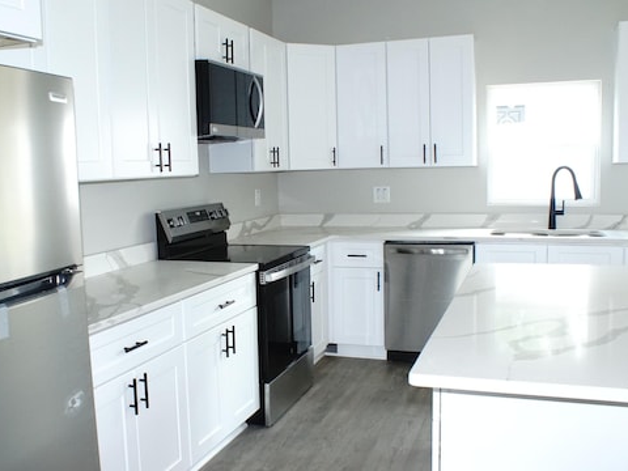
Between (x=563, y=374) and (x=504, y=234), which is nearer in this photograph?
(x=563, y=374)

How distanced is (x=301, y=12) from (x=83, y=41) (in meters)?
3.02

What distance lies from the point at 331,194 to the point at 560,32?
1.98 m

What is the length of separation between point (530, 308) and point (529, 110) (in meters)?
3.00

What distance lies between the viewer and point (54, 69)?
90.8 inches

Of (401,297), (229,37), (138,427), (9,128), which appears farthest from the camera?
(401,297)

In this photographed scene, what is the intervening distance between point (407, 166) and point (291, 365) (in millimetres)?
1768

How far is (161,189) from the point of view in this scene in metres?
3.65

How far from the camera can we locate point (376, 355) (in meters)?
4.62

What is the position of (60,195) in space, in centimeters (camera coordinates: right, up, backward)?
(-63, 10, -163)

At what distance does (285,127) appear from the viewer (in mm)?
4640

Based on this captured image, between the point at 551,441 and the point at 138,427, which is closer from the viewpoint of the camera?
the point at 551,441

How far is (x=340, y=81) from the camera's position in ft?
15.5

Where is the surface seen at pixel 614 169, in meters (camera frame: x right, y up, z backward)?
(2.04, 0.45, -4.64)

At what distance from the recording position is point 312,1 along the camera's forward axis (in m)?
5.16

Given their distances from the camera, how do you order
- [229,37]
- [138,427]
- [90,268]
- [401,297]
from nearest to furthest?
1. [138,427]
2. [90,268]
3. [229,37]
4. [401,297]

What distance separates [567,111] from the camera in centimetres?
477

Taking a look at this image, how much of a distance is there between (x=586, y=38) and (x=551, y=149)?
0.77m

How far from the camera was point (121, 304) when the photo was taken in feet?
7.82

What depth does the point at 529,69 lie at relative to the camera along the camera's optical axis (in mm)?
4707

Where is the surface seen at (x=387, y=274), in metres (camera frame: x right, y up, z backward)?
(0.49, -0.26, -4.44)

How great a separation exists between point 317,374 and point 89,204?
192 centimetres

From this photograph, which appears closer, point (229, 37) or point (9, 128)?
point (9, 128)
